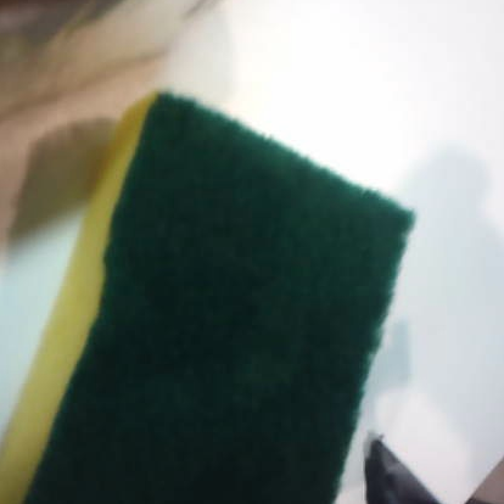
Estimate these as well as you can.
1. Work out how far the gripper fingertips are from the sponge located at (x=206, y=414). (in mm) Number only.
15
